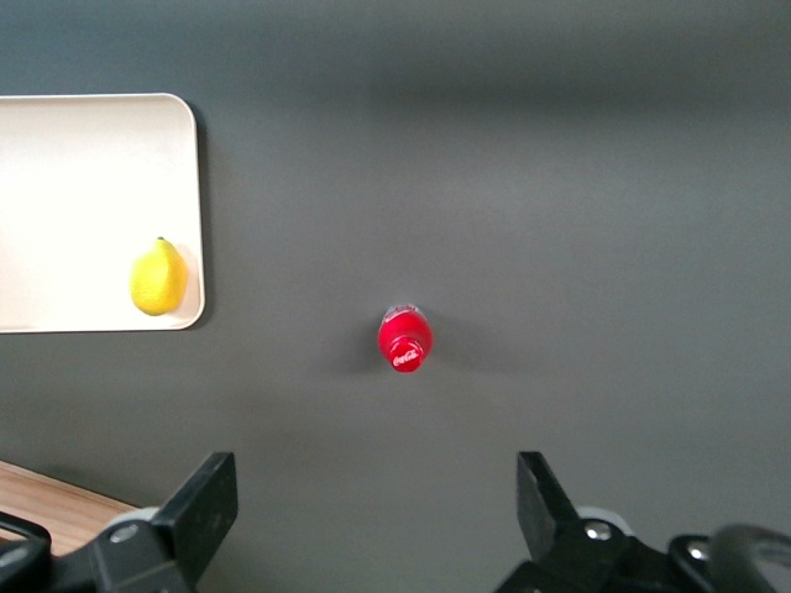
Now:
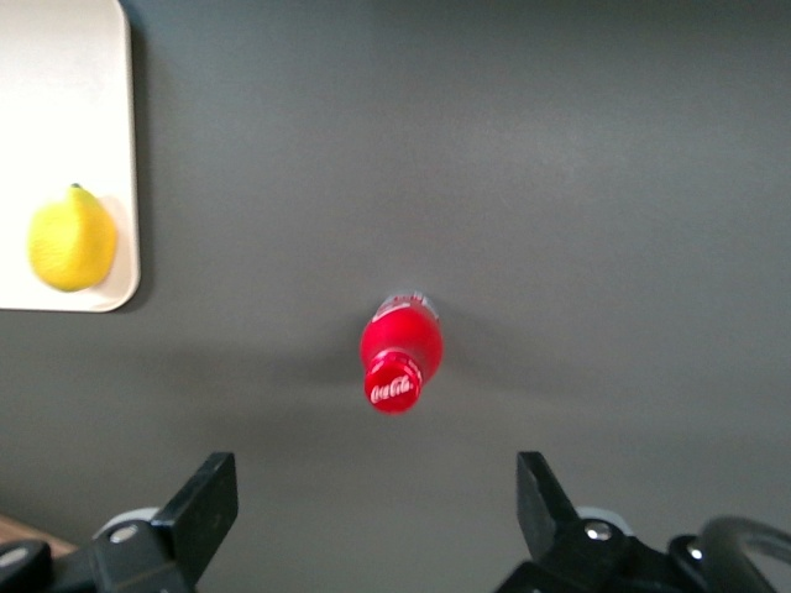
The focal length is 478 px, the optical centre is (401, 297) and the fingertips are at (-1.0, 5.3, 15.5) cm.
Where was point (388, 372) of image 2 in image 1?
[404, 349]
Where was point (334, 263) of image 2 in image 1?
[349, 285]
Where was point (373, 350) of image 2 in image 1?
[388, 340]
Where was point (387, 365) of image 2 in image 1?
[402, 344]
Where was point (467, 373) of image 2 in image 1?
[456, 367]
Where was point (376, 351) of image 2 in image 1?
[390, 340]
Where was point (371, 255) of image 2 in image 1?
[376, 278]
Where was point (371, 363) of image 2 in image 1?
[389, 347]
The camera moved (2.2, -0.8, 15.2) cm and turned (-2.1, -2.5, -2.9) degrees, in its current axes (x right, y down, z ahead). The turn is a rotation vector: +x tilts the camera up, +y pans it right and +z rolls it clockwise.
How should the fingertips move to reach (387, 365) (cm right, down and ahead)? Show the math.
Match in image 1: (402, 344)
Lens distortion: small
Corrected for the turn = (402, 344) rotated by (2.1, 2.5, 2.9) degrees = (421, 327)
Parallax in y = 327 − 365 = -38 px
Pixels from centre = 327 − 297 = 30 px
Depth = (focal length × move down − pixels from centre × move ahead) ÷ parallax = (478 × (-0.8) − 30 × 15.2) ÷ (-38) = (-382.4 − 456) ÷ (-38) = -838.4 ÷ (-38) = 22.1 cm
Right of the camera = (x − centre x) × depth ÷ focal length = (387 − 401) × 22.1 ÷ 478 = -0.6 cm
Down from the camera = (y − centre y) × depth ÷ focal length = (365 − 297) × 22.1 ÷ 478 = 3.1 cm
Offset = (right, down, depth) − fingertips = (-0.6, 3.1, 22.1) − (-1.0, 5.3, 15.5) = (0.4, -2.2, 6.6) cm
If I closed now, would that point be between the fingertips? no
